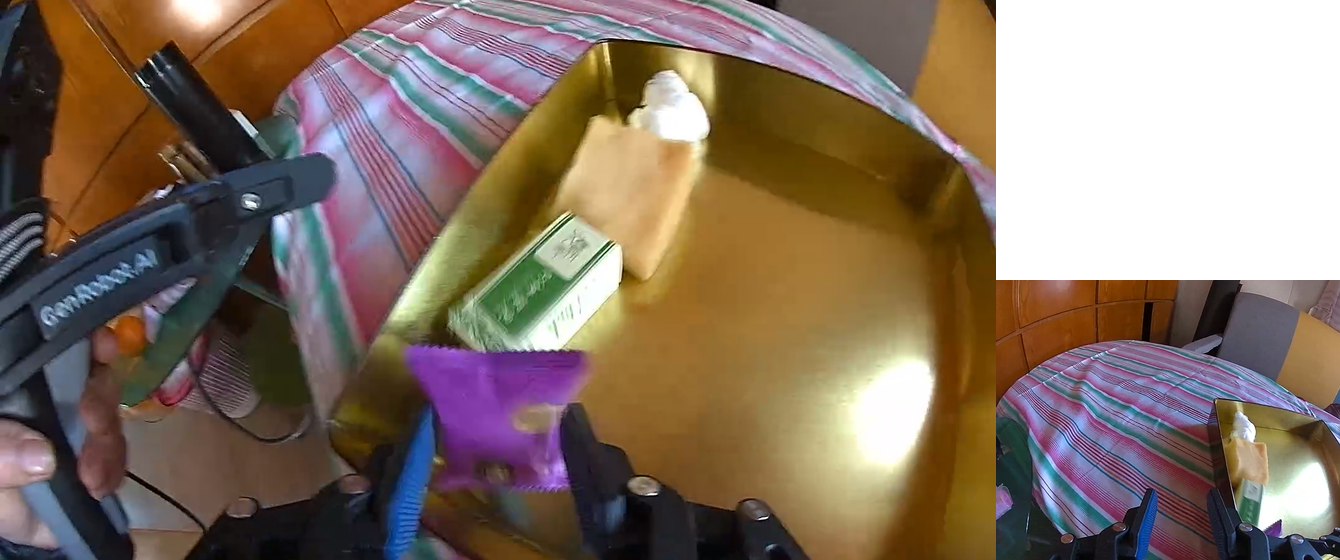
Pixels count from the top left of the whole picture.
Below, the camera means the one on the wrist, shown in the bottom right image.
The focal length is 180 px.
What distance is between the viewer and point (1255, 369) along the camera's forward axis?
90.6cm

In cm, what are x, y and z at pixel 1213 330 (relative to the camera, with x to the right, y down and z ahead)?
(26.9, -58.0, 99.6)

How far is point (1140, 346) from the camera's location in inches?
23.75

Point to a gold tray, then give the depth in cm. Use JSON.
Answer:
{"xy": [1272, 410], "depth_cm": 29.0}

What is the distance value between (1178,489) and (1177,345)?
4.566 feet

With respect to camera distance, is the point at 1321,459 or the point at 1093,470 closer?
the point at 1093,470

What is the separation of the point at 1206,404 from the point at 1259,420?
0.370 feet

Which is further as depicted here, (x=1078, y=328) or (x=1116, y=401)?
(x=1078, y=328)

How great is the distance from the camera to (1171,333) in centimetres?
136.9

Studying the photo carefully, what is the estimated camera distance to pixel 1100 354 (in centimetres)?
54.3

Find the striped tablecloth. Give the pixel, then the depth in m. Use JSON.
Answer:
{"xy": [1113, 417], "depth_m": 0.310}

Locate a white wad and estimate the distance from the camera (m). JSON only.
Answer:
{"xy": [1243, 424], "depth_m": 0.263}

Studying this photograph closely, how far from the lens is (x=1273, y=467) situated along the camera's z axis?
0.797 feet

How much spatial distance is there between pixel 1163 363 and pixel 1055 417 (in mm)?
331

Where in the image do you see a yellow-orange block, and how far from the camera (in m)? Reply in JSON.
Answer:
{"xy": [1249, 459], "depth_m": 0.213}

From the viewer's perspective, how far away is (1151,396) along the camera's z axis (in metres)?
0.363

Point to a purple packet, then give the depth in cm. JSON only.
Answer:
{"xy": [1273, 528], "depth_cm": 13.5}

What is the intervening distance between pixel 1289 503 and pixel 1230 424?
0.171 meters

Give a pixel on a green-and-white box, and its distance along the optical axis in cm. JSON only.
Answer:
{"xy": [1250, 499], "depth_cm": 16.9}

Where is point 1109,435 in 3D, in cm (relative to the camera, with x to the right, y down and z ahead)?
(-9.3, 2.2, 27.3)

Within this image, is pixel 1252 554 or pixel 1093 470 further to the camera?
pixel 1093 470

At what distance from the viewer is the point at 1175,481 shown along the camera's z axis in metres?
0.220

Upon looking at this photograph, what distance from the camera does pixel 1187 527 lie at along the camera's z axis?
0.173 meters
